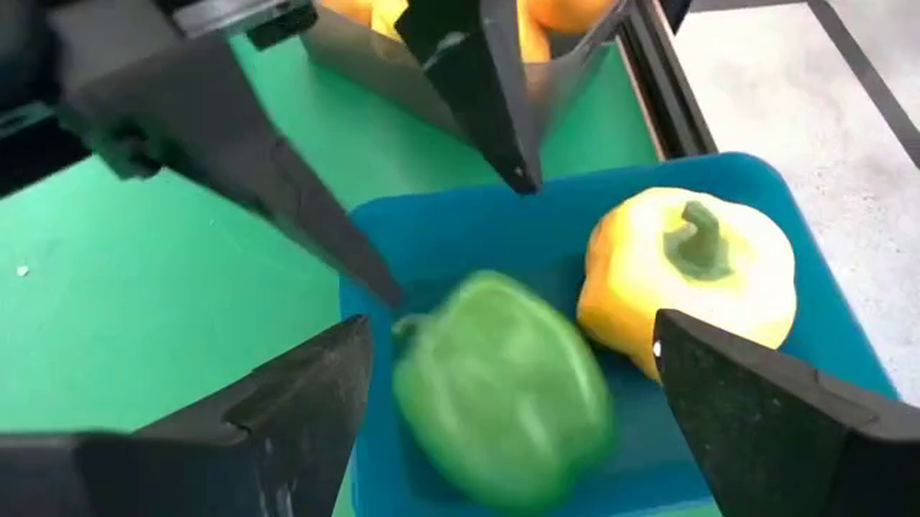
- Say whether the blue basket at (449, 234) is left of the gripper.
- yes
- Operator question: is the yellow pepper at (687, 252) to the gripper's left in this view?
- no
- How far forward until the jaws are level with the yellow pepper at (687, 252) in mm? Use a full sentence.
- The remaining forward travel before the fingers are even with the yellow pepper at (687, 252) is 56 mm.
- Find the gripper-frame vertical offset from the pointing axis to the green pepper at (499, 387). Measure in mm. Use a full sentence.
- Measured in the wrist cam image, the green pepper at (499, 387)'s vertical distance from the end effector's aim line is 36 mm down.
